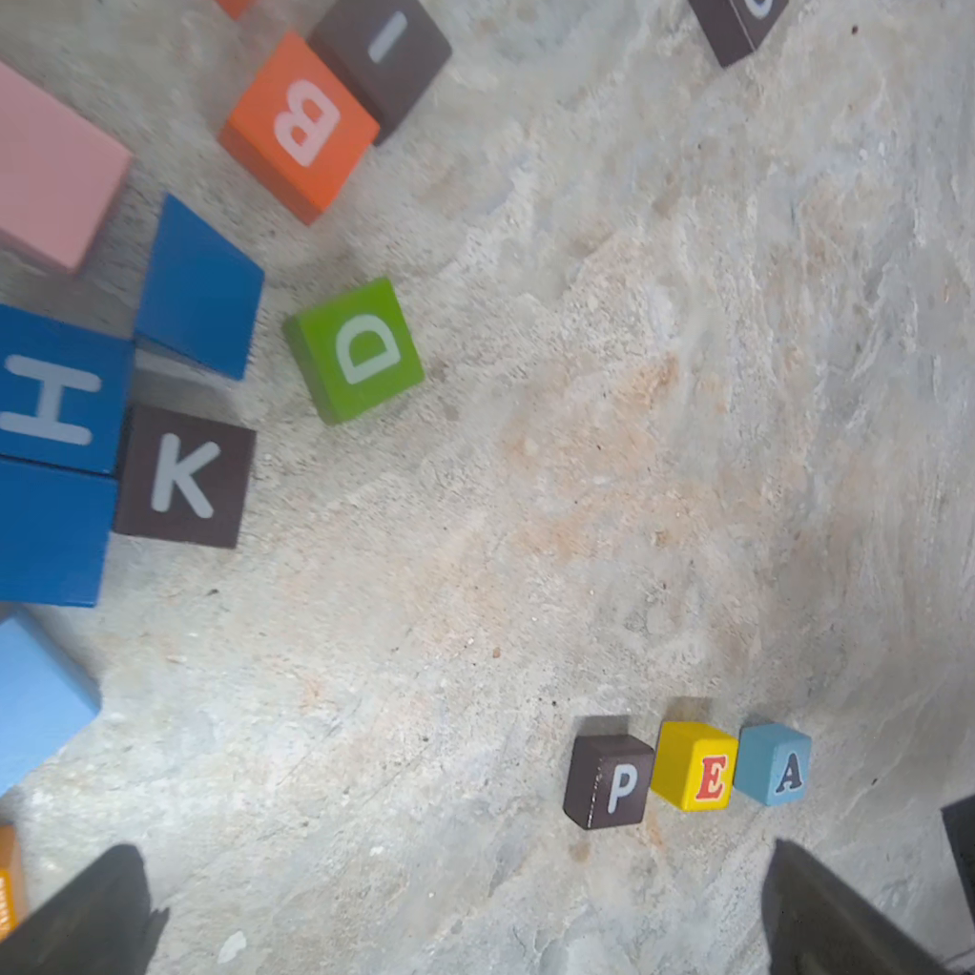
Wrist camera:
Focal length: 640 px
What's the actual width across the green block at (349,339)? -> 0.031 meters or so.
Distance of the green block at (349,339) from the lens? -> 0.171 meters or so.
